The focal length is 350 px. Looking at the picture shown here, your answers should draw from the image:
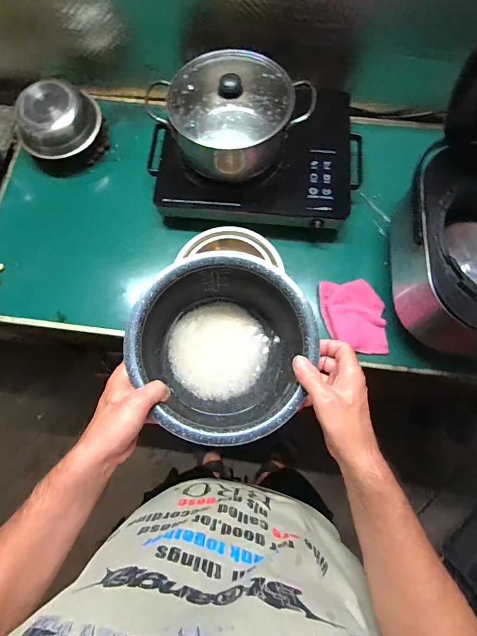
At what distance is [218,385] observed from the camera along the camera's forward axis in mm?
524

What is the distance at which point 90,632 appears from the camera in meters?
0.226

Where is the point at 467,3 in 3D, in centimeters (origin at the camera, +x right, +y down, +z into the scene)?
(39.6, -54.4, 60.3)

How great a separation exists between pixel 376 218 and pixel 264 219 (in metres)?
0.245

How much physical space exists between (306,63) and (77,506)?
0.925 meters

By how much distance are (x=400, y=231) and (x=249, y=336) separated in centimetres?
35.8

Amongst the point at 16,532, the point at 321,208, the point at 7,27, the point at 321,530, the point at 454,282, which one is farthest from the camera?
the point at 7,27

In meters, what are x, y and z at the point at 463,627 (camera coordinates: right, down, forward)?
(0.199, 0.273, 0.323)

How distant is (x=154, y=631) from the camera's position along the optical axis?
229mm

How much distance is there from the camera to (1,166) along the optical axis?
82.4 centimetres

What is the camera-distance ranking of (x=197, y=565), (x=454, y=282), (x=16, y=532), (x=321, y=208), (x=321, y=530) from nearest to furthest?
(x=197, y=565) < (x=16, y=532) < (x=321, y=530) < (x=454, y=282) < (x=321, y=208)

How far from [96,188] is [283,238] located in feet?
1.658

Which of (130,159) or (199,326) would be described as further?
(130,159)

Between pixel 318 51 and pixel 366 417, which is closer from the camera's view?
pixel 366 417

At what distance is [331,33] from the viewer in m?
0.717

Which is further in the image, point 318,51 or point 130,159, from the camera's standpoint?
point 130,159

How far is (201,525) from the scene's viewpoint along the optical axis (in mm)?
351

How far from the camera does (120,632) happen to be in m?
0.226

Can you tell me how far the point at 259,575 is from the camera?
0.932 ft

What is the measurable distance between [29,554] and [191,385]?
0.845 ft

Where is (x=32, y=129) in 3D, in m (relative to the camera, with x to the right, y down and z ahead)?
(-0.447, -0.409, 0.734)

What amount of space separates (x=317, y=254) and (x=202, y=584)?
0.631 metres

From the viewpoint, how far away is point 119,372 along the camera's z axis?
412 mm
